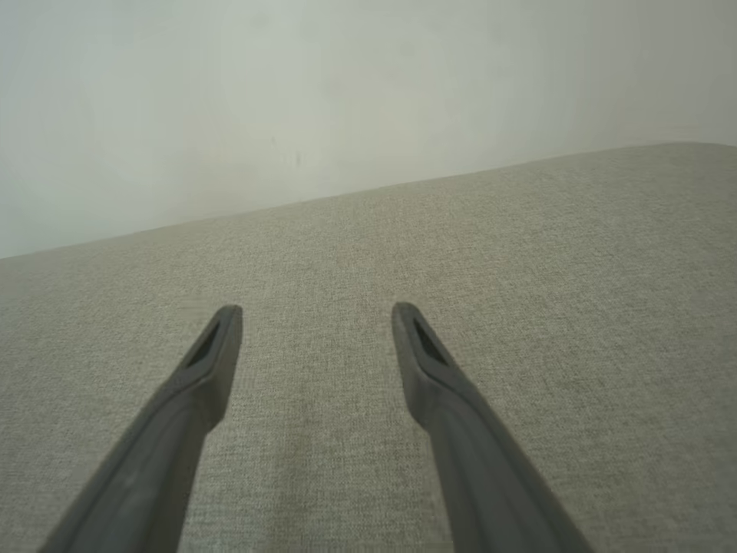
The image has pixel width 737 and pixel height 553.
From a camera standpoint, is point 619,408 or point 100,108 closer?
point 619,408

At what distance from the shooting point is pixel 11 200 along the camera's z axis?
501mm

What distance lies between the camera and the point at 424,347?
0.094 meters

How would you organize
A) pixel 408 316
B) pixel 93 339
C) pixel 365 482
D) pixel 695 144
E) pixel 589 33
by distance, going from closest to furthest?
pixel 408 316 → pixel 365 482 → pixel 93 339 → pixel 695 144 → pixel 589 33

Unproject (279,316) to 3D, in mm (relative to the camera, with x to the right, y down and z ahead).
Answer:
(-51, 23, 213)

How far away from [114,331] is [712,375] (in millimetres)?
304

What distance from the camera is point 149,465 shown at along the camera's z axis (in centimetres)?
5.9

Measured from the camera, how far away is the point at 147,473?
58 millimetres

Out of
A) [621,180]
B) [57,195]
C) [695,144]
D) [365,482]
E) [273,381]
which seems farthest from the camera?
[57,195]

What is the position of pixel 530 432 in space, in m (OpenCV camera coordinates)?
(0.061, 0.059, 0.147)

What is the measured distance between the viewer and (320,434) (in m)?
0.154

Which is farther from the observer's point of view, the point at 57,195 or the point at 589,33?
the point at 57,195

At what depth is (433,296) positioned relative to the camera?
21.3 cm

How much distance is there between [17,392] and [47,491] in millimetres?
78

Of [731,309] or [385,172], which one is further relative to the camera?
[385,172]

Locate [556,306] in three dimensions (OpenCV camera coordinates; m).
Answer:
(0.093, 0.015, 0.197)

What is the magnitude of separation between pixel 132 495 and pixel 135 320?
0.674ft

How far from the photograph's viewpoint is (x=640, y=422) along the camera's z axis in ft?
0.481

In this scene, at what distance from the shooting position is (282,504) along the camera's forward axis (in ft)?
0.444

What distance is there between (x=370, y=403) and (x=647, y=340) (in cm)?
12.5

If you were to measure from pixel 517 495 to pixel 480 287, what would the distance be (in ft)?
0.525

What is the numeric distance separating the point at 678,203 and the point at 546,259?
0.395ft

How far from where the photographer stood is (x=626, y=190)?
29.2 cm
